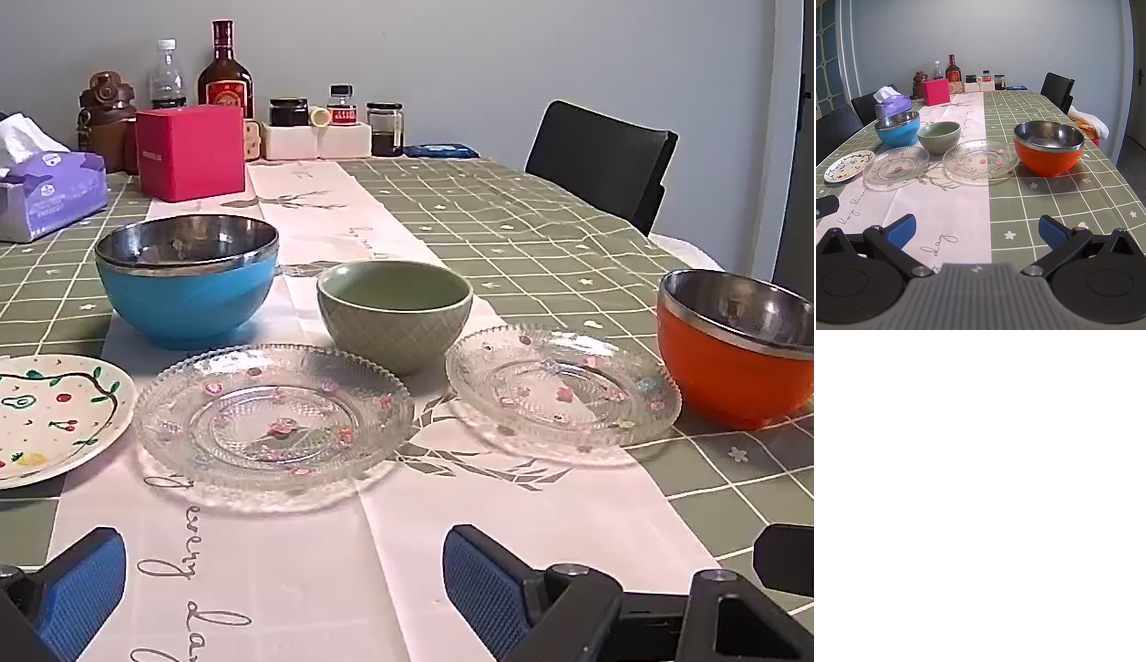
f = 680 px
How far does the pink box at (190,152) lie from the point of view of this shot?
Options: 263 cm | 85 cm | 48 cm | 149 cm
Answer: 85 cm
Depth to the orange bowl at (746,345), please.
Options: 4 cm | 35 cm | 17 cm | 8 cm
Answer: 35 cm
what is distance of the tissue box at (39,203) to the camera
Options: 8 cm | 16 cm | 69 cm | 33 cm
Answer: 69 cm
Distance of the white painted plate at (14,417) relative to the blue bowl at (186,293)?
Options: 6 cm | 13 cm
Answer: 13 cm
Determine the distance from the surface at (286,646) to the orange bowl at (746,345).
Options: 17 cm | 29 cm
Answer: 29 cm
Report the point-to-point distance between the pink box at (190,152) and the tissue box at (39,203).
Options: 23 cm | 83 cm | 43 cm
Answer: 23 cm
